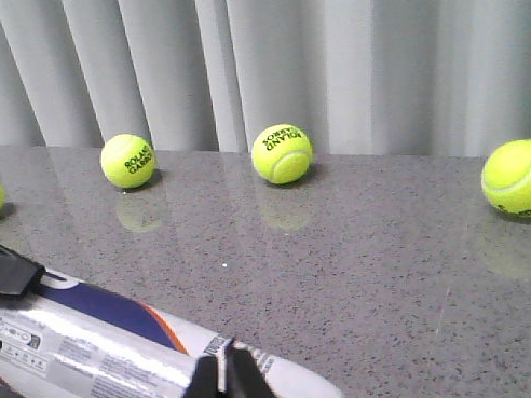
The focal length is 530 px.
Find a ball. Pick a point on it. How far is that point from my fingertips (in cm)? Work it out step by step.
Where the fingertips would meet: pixel (229, 392), depth ≈ 11.7 cm
Ball: pixel (522, 177), depth ≈ 44.3 cm
Forward = object depth - fingertip depth = 44.3 - 11.7 = 32.6 cm
Right of the fingertips ≈ 25.1 cm
Down from the fingertips ≈ -8.9 cm
Distance = √(forward² + right² + down²) = √(32.6² + 25.1² + (-8.9)²) = 42.1 cm
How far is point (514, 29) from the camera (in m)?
0.530
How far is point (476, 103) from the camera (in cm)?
58.7
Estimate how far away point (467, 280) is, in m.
0.414
